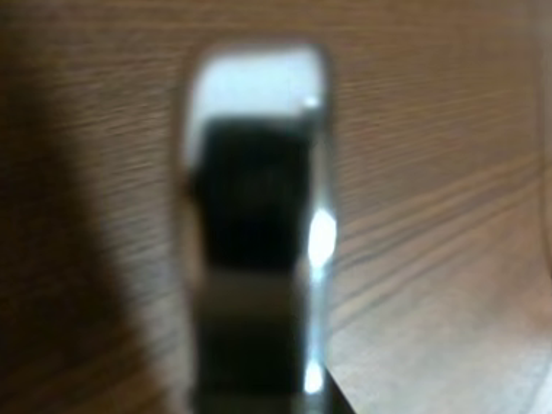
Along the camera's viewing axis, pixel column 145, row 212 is 12 cm out.
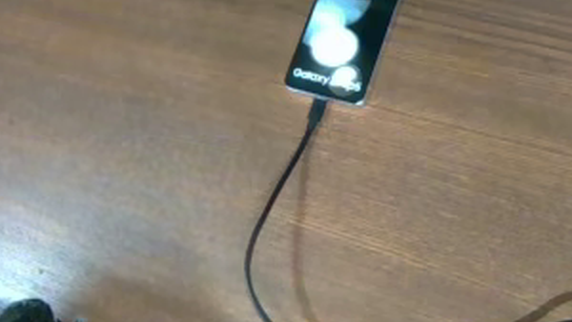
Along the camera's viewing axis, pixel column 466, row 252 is 42 cm out.
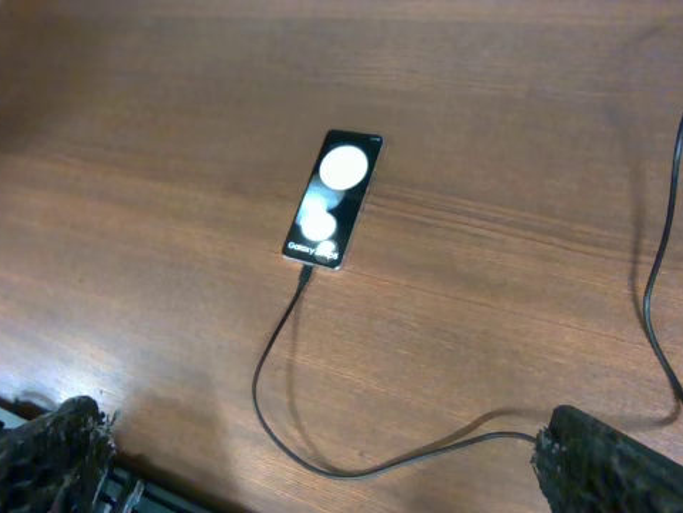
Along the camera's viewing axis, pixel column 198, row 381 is 48 cm out.
